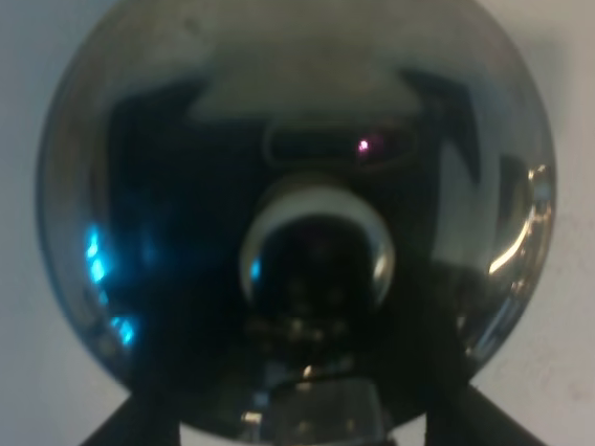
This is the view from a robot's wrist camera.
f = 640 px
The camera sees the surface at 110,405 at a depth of 18.0 cm.
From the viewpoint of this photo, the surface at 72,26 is 15.8 cm away.
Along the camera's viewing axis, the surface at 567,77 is 16.9 cm out.
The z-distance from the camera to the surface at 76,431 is 18.1 cm.
